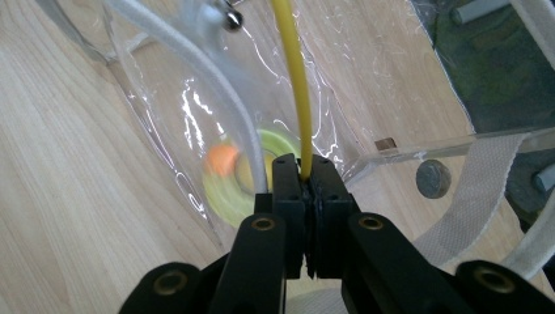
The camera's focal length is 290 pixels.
How far apart, point to point, are point (113, 51) and point (536, 245)? (in mm) Number only.
339
Which is at less depth: point (138, 242) or point (266, 28)?
point (138, 242)
camera to point (536, 245) longer than camera to point (113, 51)?
No
What's the distance from my viewpoint to point (66, 114)? (in mm) Number only.
262
distance camera point (55, 123)
(in mm) Number only.
260
